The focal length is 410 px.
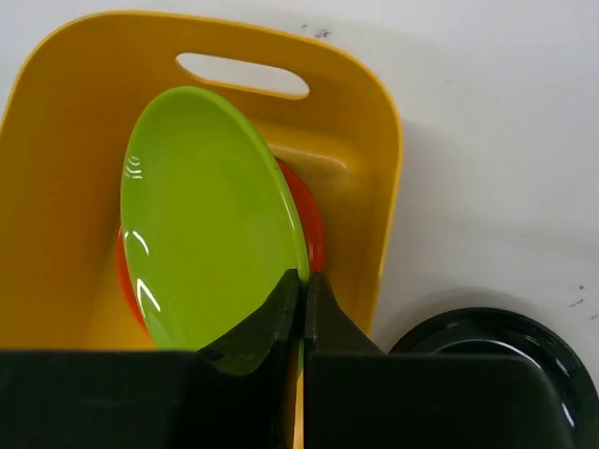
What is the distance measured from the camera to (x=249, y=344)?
8.1 centimetres

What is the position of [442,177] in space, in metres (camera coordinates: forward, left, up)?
(0.295, -0.105, 0.034)

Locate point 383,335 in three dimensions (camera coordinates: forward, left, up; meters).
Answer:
(0.293, -0.061, -0.080)

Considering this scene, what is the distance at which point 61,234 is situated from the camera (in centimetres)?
26.9

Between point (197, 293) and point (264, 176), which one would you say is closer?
point (264, 176)

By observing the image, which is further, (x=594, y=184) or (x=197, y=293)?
(x=594, y=184)

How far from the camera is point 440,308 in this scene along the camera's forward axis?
0.947 feet

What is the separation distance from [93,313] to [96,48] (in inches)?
7.29

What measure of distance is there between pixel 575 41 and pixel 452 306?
0.21 m

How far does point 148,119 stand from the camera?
0.20m

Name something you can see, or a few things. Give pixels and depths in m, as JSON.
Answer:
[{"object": "orange plate", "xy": [311, 226], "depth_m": 0.264}]

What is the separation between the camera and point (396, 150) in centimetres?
19.2

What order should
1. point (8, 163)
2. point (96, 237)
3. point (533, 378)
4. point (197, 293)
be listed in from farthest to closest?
point (96, 237), point (8, 163), point (197, 293), point (533, 378)

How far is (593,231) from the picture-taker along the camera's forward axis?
0.907 ft

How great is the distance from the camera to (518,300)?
0.922 ft

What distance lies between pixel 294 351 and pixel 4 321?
0.789 feet

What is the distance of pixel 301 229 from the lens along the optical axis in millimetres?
137
